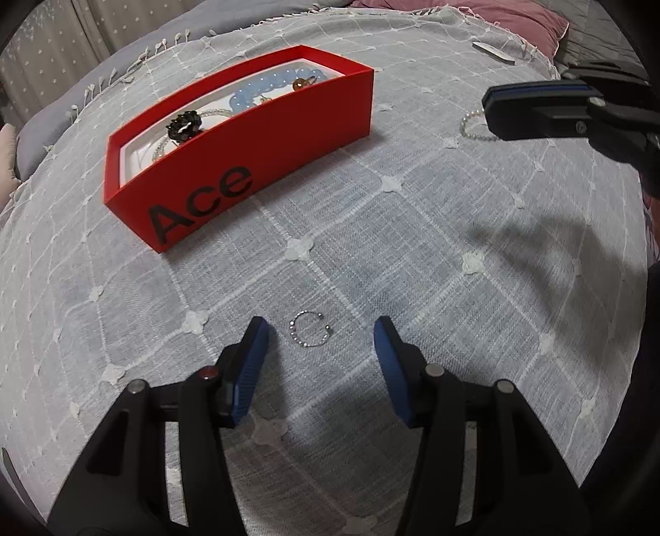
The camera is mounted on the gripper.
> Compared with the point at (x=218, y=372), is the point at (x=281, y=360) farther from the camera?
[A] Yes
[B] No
A
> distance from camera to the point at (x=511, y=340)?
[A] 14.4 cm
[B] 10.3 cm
B
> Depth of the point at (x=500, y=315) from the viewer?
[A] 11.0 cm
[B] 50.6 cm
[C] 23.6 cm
A
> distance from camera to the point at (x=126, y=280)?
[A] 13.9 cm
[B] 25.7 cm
A
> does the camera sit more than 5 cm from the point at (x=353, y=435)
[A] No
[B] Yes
B
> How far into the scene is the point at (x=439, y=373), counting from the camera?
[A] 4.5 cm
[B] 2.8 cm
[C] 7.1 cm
C
